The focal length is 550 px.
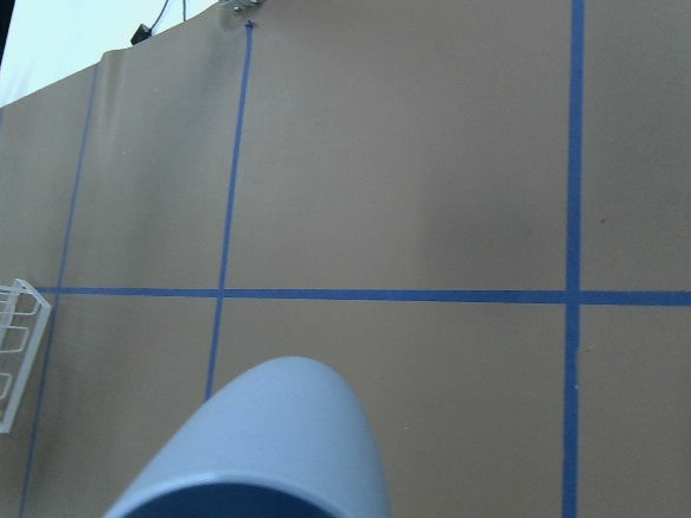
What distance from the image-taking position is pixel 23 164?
1064 millimetres

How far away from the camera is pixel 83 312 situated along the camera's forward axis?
823mm

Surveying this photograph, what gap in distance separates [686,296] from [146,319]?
60.9 cm

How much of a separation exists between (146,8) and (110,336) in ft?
2.252

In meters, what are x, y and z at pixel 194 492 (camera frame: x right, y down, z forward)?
(-0.041, 0.063, 0.148)

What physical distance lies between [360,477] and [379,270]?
38.0 centimetres

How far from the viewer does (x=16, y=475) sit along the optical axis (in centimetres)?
85.7

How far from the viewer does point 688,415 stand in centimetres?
35.0

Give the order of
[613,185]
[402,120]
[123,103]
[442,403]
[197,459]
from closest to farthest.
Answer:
[197,459]
[613,185]
[442,403]
[402,120]
[123,103]

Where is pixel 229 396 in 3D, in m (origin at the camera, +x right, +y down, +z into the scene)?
(-0.035, 0.041, 0.165)

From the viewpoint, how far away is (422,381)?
0.465 meters

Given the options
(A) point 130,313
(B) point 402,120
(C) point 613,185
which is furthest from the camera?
(A) point 130,313

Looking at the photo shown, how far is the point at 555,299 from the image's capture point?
412mm

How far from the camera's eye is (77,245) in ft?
2.855

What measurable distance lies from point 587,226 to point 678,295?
0.077 m

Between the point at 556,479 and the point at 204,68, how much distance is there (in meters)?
0.650

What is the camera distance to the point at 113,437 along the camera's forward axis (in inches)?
28.28

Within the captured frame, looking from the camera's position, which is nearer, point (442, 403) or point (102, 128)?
point (442, 403)

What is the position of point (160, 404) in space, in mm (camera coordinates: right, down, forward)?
(-227, 179, 671)

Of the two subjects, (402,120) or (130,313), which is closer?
(402,120)

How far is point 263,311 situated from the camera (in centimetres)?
59.4

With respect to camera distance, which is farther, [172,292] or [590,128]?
[172,292]

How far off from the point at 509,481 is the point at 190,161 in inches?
21.48
